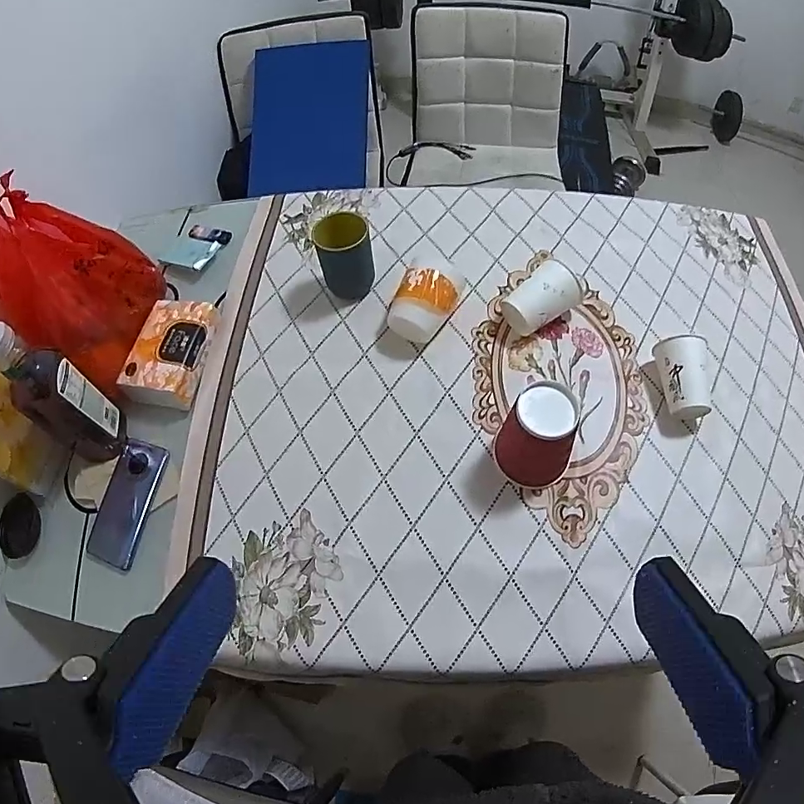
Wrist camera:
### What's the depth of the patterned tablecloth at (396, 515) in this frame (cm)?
52.6

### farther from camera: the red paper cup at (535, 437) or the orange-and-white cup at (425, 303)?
orange-and-white cup

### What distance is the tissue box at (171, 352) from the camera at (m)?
0.564

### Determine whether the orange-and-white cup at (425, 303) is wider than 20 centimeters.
nope

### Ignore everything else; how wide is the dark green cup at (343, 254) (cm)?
6.5

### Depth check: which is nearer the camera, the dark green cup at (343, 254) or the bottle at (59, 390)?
bottle

